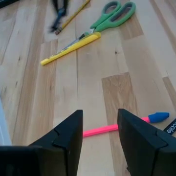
<question>is the gripper right of the pink pen seen at <112, 128>
[a] No [b] Yes</question>
<answer>[a]</answer>
<question>Q: in the tool frame, how should the end effector translate to align with the yellow pen seen at <68, 48>?
[a] right by 49 mm, down by 25 mm [b] left by 49 mm, up by 25 mm [c] left by 49 mm, down by 25 mm [d] right by 49 mm, up by 25 mm</question>
<answer>[b]</answer>
<question>Advance the TCP 39 mm along its approach direction: would it remain short of the pink pen seen at <112, 128>?
[a] Yes [b] No</question>
<answer>[a]</answer>
